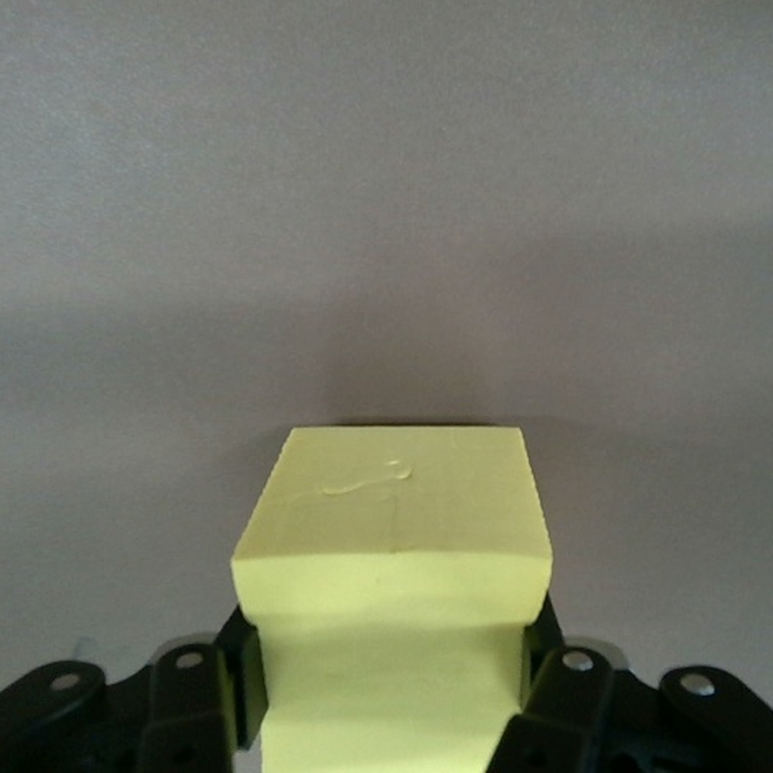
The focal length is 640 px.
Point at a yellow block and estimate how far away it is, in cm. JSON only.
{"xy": [392, 559], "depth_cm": 12.8}
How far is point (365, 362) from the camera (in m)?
0.184
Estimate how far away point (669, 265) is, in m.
0.177
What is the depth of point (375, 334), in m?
0.182
